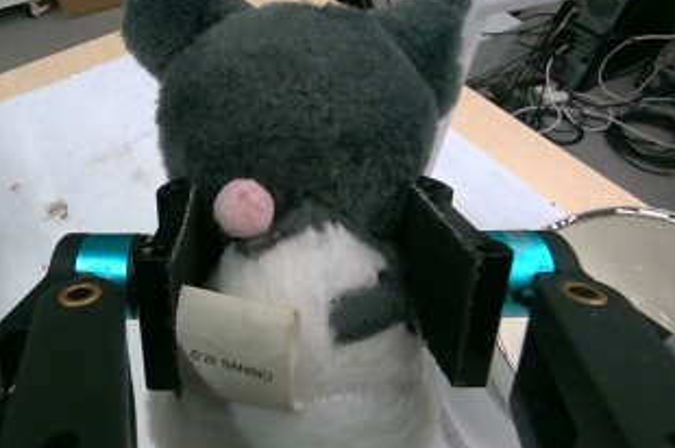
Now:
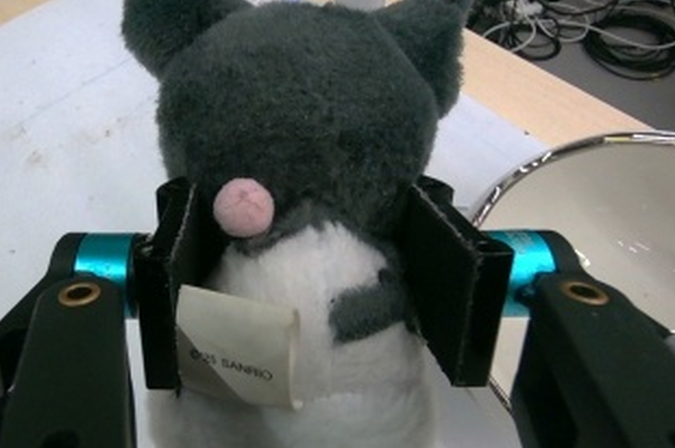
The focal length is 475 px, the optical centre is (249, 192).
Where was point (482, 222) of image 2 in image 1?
hidden
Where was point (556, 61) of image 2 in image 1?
[579, 147]
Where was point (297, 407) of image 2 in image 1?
moved
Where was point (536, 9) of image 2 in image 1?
[563, 98]
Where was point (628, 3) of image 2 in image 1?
[650, 102]
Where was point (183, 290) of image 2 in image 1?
on the gripper
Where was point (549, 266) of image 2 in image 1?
on the gripper
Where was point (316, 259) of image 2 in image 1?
moved
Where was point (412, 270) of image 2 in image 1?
on the gripper
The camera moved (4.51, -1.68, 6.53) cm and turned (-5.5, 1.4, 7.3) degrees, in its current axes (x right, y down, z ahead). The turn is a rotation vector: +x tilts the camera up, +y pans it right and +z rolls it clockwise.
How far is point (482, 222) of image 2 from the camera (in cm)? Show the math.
In image 1: hidden, so can't triangulate
Depth ≈ 18.4 cm
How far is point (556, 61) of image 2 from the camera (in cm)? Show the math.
In image 1: (579, 147)
Lens distortion: small
With the camera's turn undone = (579, 147) rotated by (5.5, -1.4, -7.3) degrees = (557, 60)
Parallax in x = 557 − 556 = 1 px, too small to triangulate
Depth ≈ 121.1 cm
